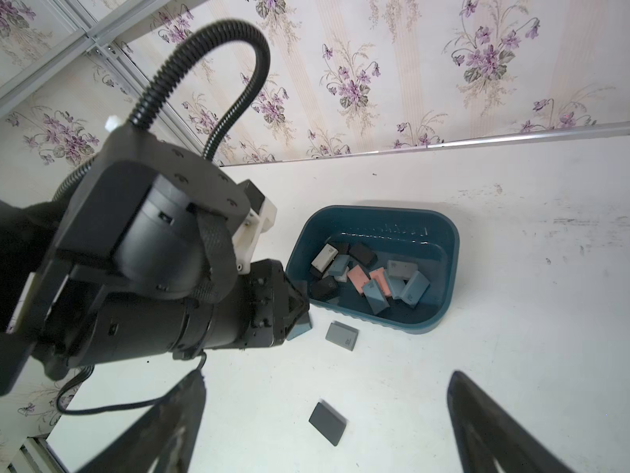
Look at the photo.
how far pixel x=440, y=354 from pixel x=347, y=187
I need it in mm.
Approx. 344 millimeters.
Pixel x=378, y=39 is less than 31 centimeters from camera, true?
No.
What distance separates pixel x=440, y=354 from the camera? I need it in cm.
Approx. 33.7 centimeters.
